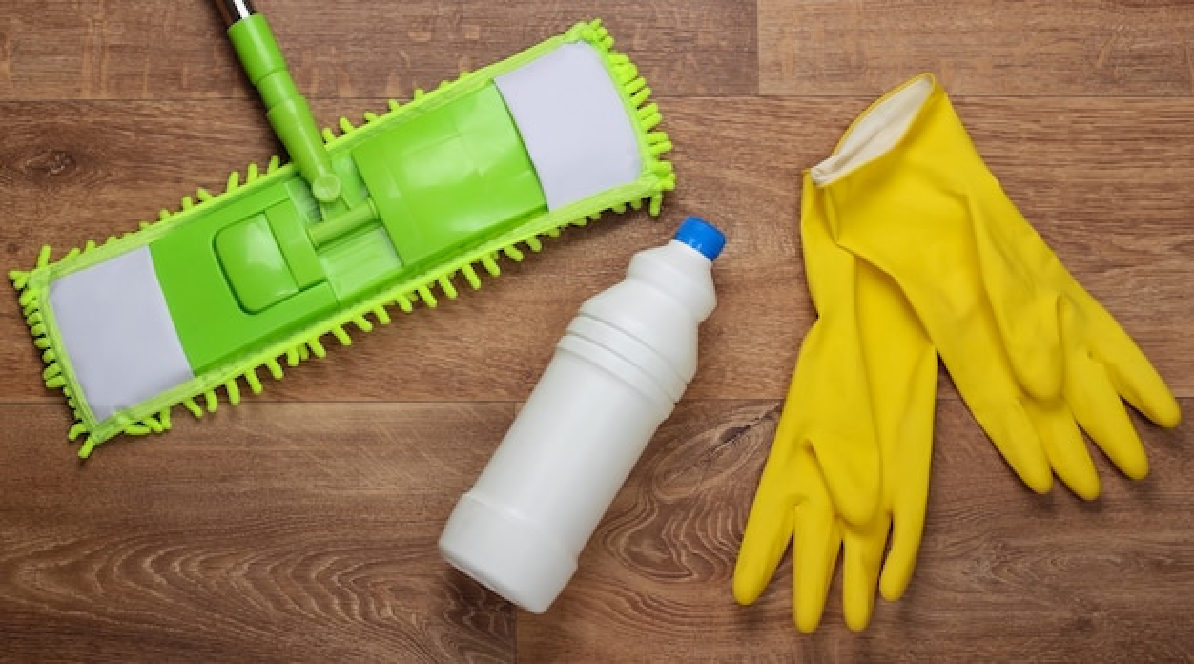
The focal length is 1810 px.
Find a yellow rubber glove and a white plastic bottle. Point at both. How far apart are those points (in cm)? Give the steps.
Yellow rubber glove: at (853, 422), depth ≈ 119.5 cm
White plastic bottle: at (584, 424), depth ≈ 114.2 cm
Gap across the image ≈ 17.7 cm
Depth gap = 119.5 − 114.2 = 5.3 cm
Total distance = √(gap across the image² + depth gap²) = √(17.7² + 5.3²) = 18.5 cm
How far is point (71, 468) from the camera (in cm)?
121.1
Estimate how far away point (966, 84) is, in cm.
123.8
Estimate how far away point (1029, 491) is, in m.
1.22
